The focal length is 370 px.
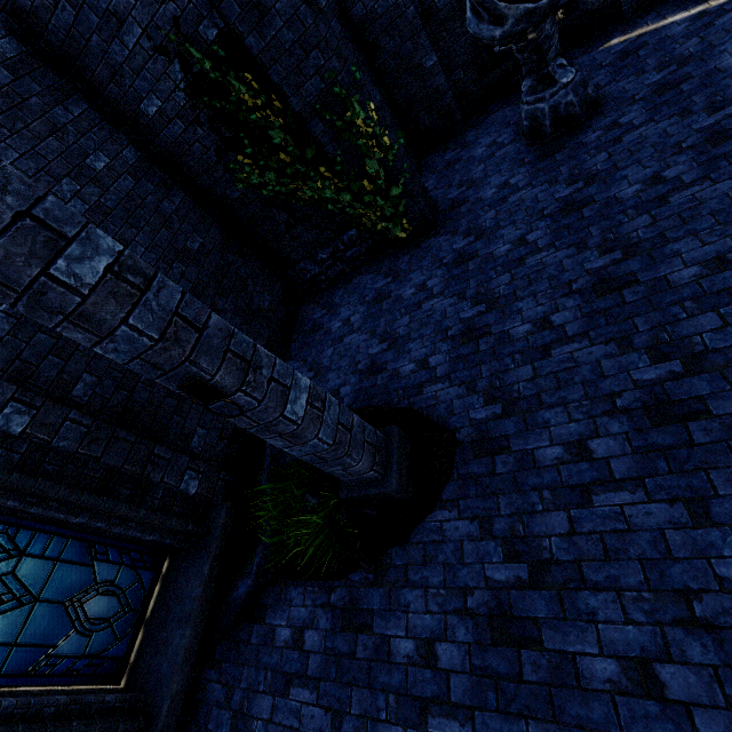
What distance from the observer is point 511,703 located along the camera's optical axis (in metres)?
2.56

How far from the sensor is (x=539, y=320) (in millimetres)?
4102

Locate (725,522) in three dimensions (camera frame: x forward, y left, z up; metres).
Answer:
(2.42, -2.37, -1.03)

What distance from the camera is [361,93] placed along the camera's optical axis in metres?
5.07

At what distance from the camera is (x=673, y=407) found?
2.92 metres

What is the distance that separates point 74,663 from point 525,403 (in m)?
5.29

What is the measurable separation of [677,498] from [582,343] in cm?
156

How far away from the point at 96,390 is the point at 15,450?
930 mm

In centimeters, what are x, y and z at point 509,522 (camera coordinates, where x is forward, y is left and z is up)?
(319, -125, -136)

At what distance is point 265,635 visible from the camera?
4051mm

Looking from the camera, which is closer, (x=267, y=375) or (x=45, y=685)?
(x=267, y=375)

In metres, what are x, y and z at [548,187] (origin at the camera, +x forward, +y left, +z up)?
(5.20, -2.59, 2.54)

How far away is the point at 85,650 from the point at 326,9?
361 inches

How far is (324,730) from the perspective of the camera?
10.5 feet

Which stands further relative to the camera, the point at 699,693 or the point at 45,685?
the point at 45,685

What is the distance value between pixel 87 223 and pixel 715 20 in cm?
798

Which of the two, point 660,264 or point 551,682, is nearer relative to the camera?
point 551,682

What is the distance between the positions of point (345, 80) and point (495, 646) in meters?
6.27

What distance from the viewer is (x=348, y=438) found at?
3287 mm

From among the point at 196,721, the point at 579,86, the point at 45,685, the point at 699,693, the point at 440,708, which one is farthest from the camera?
the point at 579,86

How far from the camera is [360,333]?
6031 mm

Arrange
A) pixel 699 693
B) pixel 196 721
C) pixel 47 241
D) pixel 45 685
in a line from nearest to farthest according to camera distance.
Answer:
1. pixel 47 241
2. pixel 699 693
3. pixel 45 685
4. pixel 196 721

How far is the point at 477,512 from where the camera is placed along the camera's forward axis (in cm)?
339
